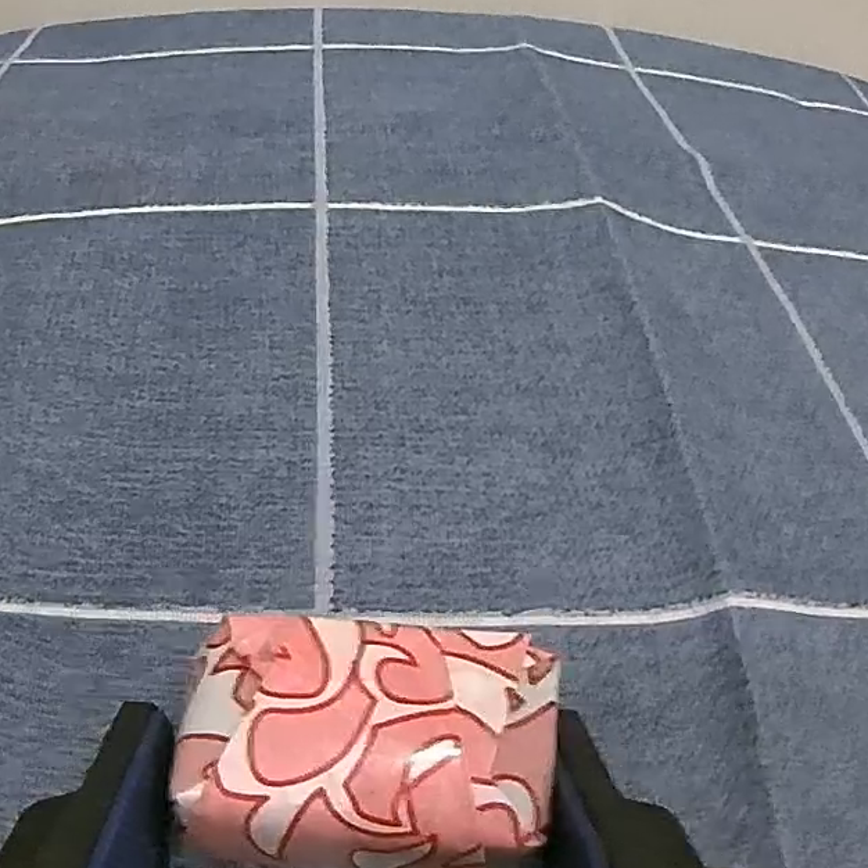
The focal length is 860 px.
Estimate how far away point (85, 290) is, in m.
0.197
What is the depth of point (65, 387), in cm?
17.6
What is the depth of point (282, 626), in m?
0.114
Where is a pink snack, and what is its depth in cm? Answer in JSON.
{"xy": [340, 754], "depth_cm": 10.2}
